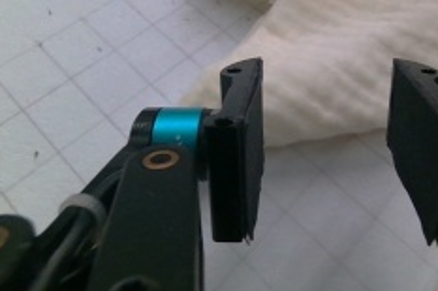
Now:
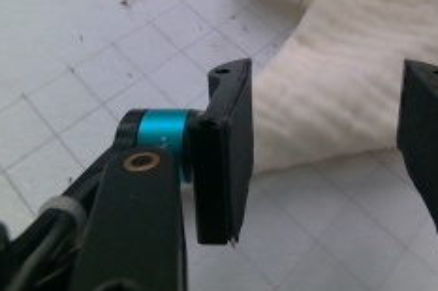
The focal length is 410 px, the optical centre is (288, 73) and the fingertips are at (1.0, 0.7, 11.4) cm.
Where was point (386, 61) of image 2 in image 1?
[358, 46]
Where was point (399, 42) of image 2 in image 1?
[372, 28]
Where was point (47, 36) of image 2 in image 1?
[15, 11]
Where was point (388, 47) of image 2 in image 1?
[360, 34]
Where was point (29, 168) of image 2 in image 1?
out of view
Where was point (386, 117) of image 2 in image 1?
[357, 105]
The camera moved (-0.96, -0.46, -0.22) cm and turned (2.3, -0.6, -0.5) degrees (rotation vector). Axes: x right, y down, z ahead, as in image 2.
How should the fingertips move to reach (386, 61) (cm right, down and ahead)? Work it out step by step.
Match in image 1: (358, 46)
Lens distortion: small
With the camera's turn undone = (358, 46) rotated by (-2.3, 0.6, 0.5) degrees = (362, 63)
Disparity in x = 362 − 386 = -24 px
Pixels from centre = 362 − 288 = 74 px
Depth = (focal length × move right − pixels from centre × move ahead) / disparity = (410 × (-0.96) − 74 × (-0.22)) / (-24) = (-393.6 − (-16.28)) / (-24) = -377.32 / (-24) = 15.7 cm
Right of the camera = (x − centre x) × depth / focal length = (386 − 288) × 15.7 / 410 = 3.8 cm
Down from the camera = (y − centre y) × depth / focal length = (61 − 73) × 15.7 / 410 = -0.5 cm
Offset = (right, down, depth) − fingertips = (3.8, -0.5, 15.7) − (1.0, 0.7, 11.4) = (2.8, -1.2, 4.3) cm
Would the fingertips close on that exact spot? no
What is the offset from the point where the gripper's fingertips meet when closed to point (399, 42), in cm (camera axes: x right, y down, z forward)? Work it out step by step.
Match in image 1: (372, 28)
Lens distortion: small
With the camera's turn undone = (372, 28) rotated by (-2.3, 0.6, 0.5) degrees = (376, 45)
Disparity in x = 376 − 399 = -23 px
Pixels from centre = 376 − 288 = 88 px
Depth = (focal length × move right − pixels from centre × move ahead) / disparity = (410 × (-0.96) − 88 × (-0.22)) / (-23) = (-393.6 − (-19.36)) / (-23) = -374.24 / (-23) = 16.3 cm
Right of the camera = (x − centre x) × depth / focal length = (399 − 288) × 16.3 / 410 = 4.4 cm
Down from the camera = (y − centre y) × depth / focal length = (42 − 73) × 16.3 / 410 = -1.2 cm
Offset = (right, down, depth) − fingertips = (4.4, -1.2, 16.3) − (1.0, 0.7, 11.4) = (3.4, -1.9, 4.9) cm
Would the fingertips close on that exact spot? no
